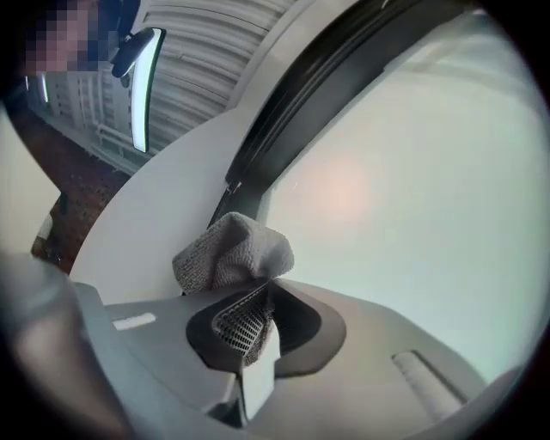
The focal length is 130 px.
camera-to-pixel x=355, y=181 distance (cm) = 10.1
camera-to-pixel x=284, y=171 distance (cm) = 27.0
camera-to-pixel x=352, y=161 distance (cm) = 11.1
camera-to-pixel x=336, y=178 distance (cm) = 12.4
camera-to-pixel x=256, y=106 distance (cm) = 82.1
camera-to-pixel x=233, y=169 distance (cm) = 30.0
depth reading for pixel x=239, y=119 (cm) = 72.5
